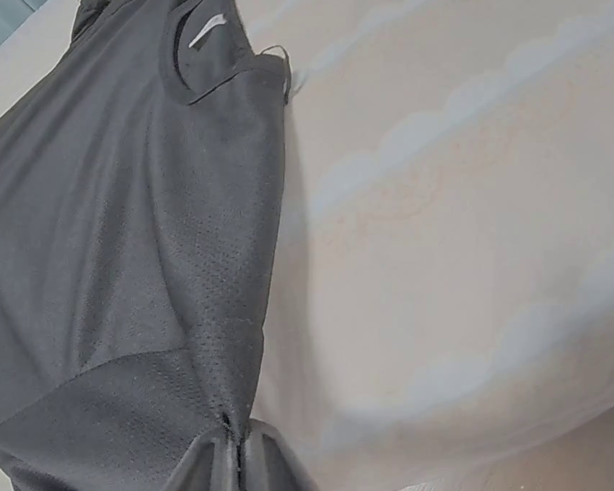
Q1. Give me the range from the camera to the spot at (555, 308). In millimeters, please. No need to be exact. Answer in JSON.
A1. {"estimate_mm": 100}

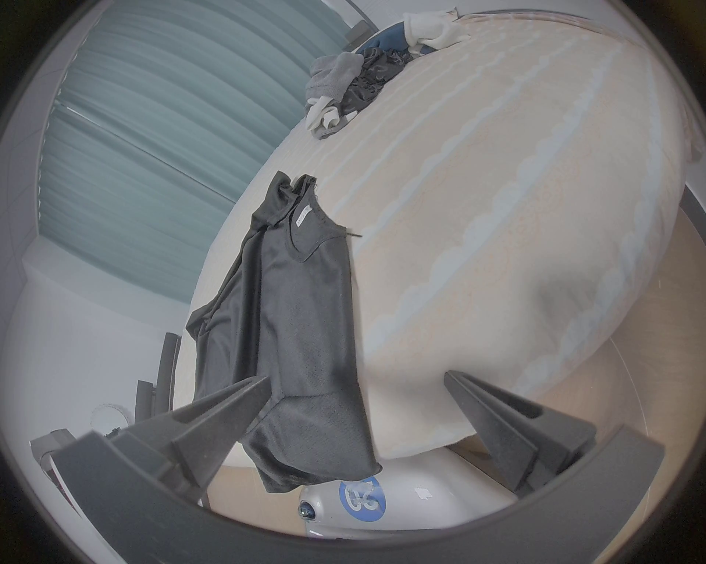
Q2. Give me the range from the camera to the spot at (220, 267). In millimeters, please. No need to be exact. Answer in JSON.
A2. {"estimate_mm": 578}

